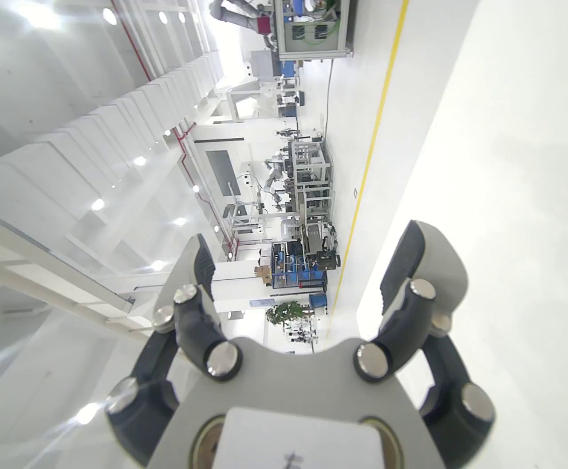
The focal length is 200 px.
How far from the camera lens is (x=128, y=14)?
3.230 metres

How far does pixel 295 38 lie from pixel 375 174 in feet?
6.364

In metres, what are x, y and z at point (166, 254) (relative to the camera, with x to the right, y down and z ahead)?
(-3.149, 0.829, 4.608)

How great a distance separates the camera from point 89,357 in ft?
11.160

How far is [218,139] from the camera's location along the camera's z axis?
222.83 inches

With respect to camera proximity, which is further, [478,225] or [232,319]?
[232,319]

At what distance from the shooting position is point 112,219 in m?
3.194

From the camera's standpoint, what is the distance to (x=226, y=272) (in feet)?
18.098

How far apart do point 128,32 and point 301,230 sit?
4739mm

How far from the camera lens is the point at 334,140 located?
153.28 inches

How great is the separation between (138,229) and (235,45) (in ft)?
15.824

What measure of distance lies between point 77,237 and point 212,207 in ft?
11.419

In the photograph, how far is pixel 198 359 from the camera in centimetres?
6.2

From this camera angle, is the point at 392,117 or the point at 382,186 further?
the point at 382,186

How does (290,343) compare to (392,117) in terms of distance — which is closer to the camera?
(392,117)

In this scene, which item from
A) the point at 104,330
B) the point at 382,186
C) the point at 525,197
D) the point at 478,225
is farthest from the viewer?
the point at 104,330

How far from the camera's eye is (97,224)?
3.067 metres

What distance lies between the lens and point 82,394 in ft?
10.462

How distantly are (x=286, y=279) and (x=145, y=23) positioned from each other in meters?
5.820

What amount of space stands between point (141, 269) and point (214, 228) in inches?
100.60

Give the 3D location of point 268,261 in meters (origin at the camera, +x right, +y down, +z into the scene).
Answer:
(-0.878, 1.159, 5.400)

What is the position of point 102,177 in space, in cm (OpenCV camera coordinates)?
(-274.4, -57.8, 274.2)

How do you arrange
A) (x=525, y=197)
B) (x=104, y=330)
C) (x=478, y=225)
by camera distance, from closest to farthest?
(x=525, y=197) → (x=478, y=225) → (x=104, y=330)
